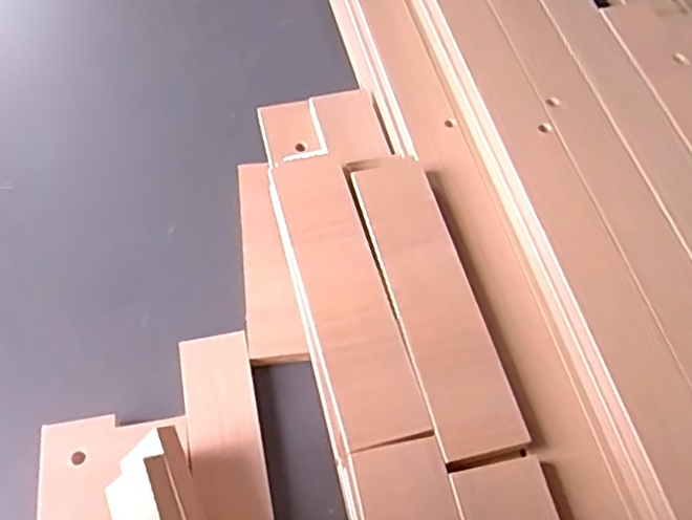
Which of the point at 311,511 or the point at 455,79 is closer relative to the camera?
the point at 311,511

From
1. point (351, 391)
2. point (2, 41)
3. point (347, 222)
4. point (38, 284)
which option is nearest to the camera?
point (351, 391)

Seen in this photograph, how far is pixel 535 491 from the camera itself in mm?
434

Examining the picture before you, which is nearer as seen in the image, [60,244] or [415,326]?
[415,326]

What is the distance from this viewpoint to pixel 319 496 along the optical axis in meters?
0.572

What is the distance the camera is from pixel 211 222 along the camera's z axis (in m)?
0.711

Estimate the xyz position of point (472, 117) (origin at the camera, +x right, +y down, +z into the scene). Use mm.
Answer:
(116, -130, 623)

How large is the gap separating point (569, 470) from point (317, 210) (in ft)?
0.874

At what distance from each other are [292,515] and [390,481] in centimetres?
17.5

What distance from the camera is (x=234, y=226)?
0.708 metres

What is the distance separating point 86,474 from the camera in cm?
55.7

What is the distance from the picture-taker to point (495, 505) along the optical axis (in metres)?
0.427

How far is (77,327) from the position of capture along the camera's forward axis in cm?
67.0

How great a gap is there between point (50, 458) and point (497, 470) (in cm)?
36.3

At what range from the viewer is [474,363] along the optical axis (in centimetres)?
47.2

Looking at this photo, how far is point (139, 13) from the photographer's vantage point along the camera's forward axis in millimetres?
806

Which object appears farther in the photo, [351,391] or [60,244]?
[60,244]

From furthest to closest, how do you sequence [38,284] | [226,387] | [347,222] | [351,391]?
[38,284] → [226,387] → [347,222] → [351,391]

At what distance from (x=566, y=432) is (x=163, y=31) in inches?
25.01

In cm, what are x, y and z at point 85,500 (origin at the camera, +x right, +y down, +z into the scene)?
(-21.0, 19.4, 54.7)

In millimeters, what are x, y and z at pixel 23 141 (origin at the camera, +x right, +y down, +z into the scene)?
(-363, -134, 763)

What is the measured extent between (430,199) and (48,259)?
1.344 ft

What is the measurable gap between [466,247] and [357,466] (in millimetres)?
207
